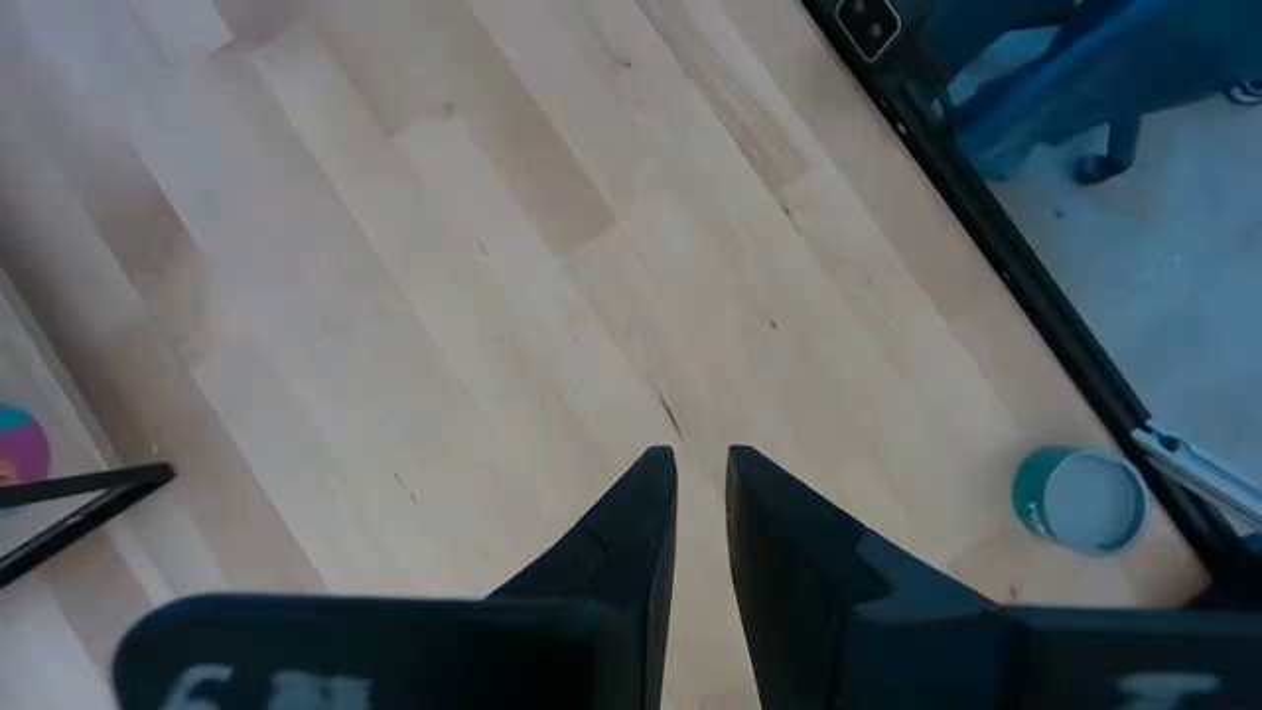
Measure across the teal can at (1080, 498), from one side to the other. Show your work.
Physical size ≈ 6.0 cm
Opposite edges: (1064, 544), (1098, 452)
Size in pixels = √((1098 - 1064)² + (544 - 452)²) = 98 px
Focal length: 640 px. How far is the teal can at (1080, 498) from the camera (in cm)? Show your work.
Depth = focal length · physical size / size in pixels = 640 · 6.0 / 98 = 39.2 cm
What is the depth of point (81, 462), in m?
0.355
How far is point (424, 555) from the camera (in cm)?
40.0
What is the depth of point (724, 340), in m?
0.416
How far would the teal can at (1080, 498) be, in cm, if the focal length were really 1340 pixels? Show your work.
Depth = focal length · physical size / size in pixels = 1340 · 6.0 / 98 = 82.0 cm
